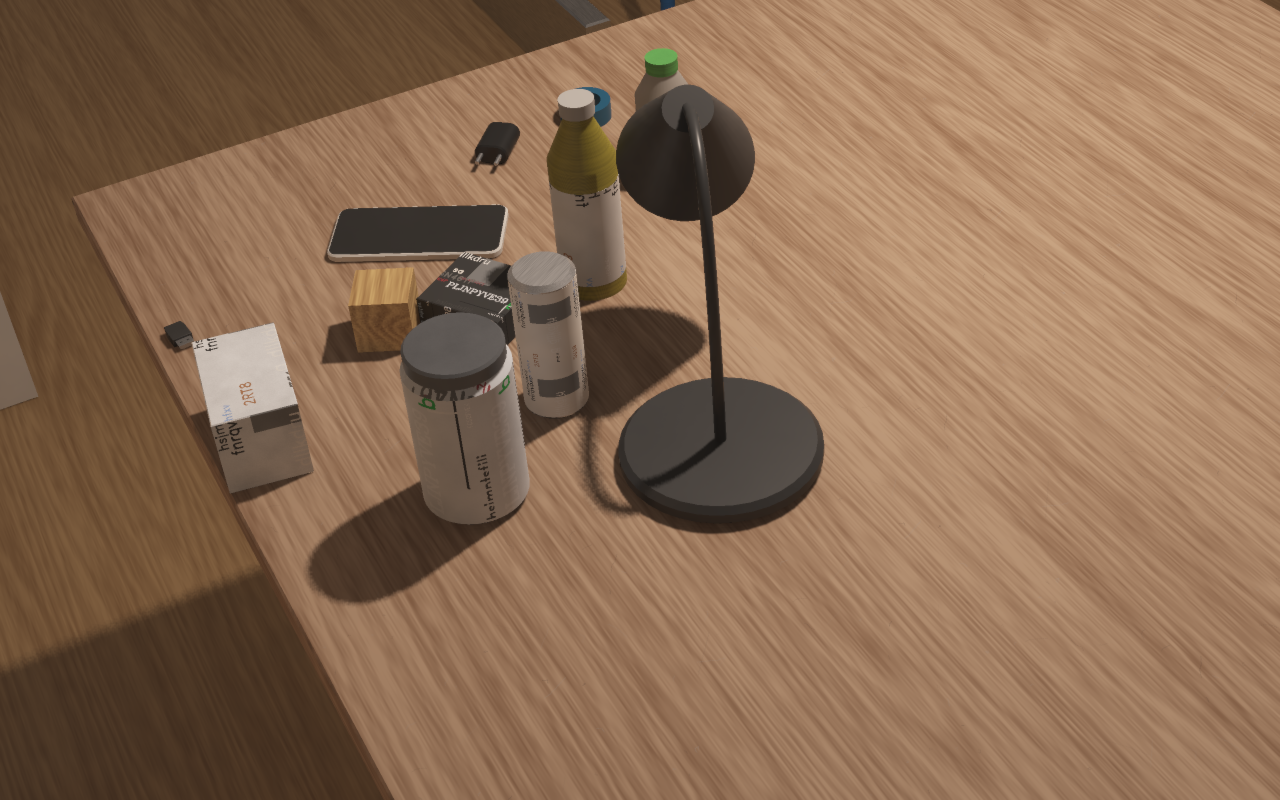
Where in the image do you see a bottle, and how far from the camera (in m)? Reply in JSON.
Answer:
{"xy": [587, 198], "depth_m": 1.518}

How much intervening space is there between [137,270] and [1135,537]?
0.917m

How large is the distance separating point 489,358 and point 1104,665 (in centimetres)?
47.7

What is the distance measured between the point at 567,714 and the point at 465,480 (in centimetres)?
20.6

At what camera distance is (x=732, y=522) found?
1358 millimetres

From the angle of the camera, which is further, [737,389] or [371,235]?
[371,235]

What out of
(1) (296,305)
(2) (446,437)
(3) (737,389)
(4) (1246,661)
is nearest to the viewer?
(4) (1246,661)

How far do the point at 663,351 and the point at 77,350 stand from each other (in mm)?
1779

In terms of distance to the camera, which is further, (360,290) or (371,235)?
(371,235)

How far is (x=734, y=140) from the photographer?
4.675 ft

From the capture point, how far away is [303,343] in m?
1.567

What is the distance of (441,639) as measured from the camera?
4.245 feet

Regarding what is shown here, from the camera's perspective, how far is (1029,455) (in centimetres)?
140.1

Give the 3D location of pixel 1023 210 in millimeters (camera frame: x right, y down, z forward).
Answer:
(348, -172, 1649)

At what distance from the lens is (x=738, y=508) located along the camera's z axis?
53.30 inches

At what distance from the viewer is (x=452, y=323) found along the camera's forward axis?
133.1 cm

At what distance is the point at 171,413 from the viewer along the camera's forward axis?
113.56 inches

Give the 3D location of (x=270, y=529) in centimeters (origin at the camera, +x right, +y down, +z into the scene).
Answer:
(-28.3, 9.9, 139.2)
